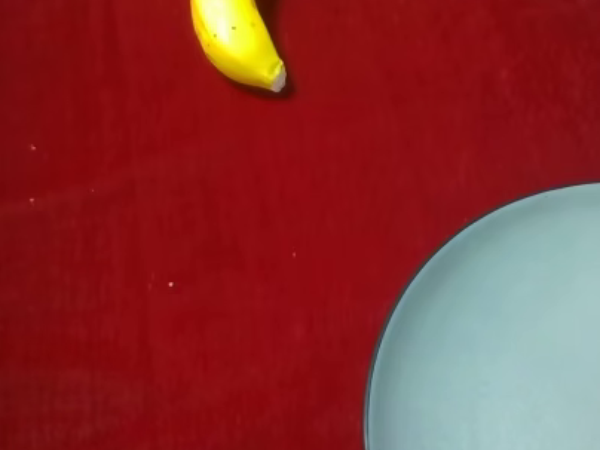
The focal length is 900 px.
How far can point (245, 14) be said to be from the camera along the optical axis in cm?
44.7

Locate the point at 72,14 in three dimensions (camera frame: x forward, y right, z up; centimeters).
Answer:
(49.3, -12.4, 11.5)

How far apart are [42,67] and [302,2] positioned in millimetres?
142

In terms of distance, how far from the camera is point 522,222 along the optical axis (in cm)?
39.0

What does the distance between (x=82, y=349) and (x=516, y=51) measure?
259 mm

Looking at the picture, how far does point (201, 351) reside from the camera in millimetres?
387

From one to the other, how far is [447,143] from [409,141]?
1.9 centimetres

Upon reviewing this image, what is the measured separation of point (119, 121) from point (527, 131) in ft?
0.661

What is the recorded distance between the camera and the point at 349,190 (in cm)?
42.4

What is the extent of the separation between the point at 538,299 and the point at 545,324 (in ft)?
0.036

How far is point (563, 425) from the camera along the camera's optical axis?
0.359 metres

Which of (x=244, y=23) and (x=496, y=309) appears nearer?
(x=496, y=309)

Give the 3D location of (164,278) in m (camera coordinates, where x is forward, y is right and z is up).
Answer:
(0.406, -0.061, -0.024)

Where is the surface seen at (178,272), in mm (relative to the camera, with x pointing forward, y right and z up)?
(407, -54, -21)

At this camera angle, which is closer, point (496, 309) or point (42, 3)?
point (496, 309)

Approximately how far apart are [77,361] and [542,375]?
0.637 ft

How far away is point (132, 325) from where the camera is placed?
395 mm

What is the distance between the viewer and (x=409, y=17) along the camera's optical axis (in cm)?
47.8

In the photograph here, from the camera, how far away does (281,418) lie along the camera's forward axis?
14.56 inches

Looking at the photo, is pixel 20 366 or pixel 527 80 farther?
pixel 527 80

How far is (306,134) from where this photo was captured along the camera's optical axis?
17.43 inches
